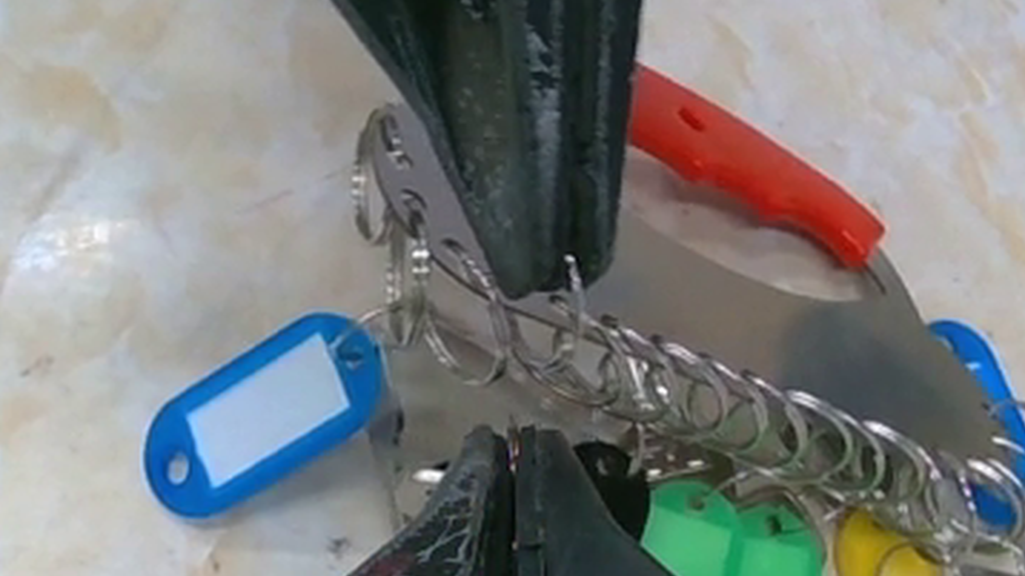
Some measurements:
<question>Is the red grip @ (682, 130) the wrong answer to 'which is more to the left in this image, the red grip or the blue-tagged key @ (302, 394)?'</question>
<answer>Yes</answer>
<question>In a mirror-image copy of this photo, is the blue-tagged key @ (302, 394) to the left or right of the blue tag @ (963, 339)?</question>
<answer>Right</answer>
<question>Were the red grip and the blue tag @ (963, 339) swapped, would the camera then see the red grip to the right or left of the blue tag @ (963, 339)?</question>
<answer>Right</answer>
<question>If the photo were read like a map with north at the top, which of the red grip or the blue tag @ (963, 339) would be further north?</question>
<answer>The red grip</answer>
